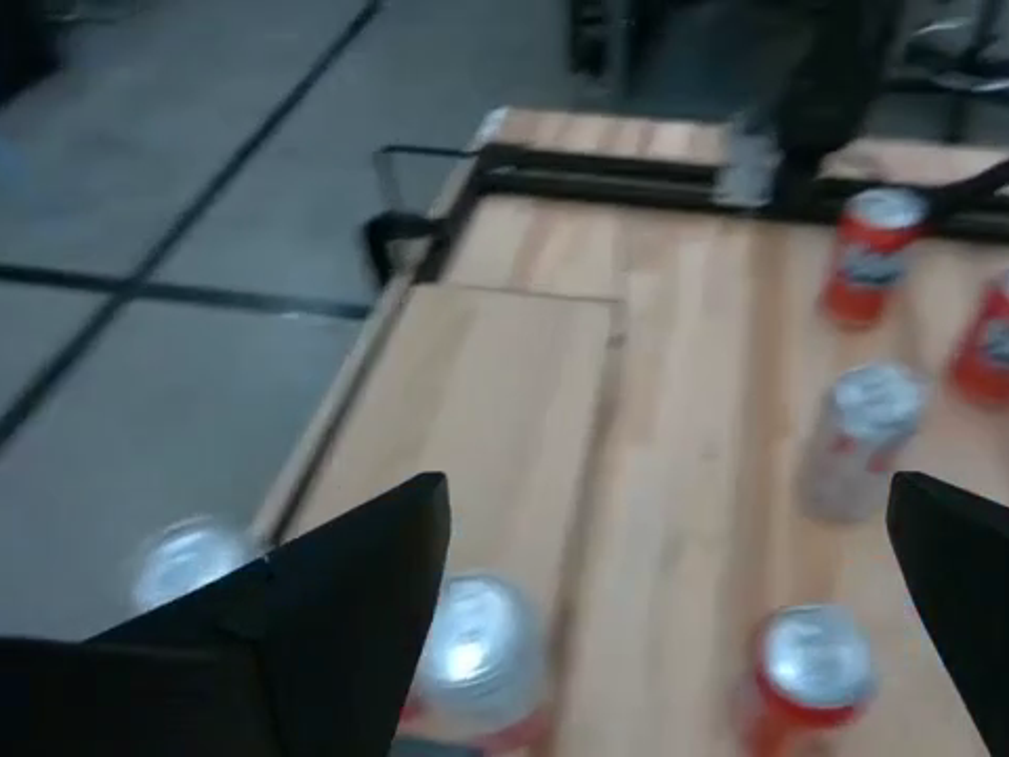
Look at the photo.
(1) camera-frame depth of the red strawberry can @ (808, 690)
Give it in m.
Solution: 0.334m
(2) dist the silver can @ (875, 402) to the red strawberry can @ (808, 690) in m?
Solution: 0.197m
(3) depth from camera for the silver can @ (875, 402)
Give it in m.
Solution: 0.449m
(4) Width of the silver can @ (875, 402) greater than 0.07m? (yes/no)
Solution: no
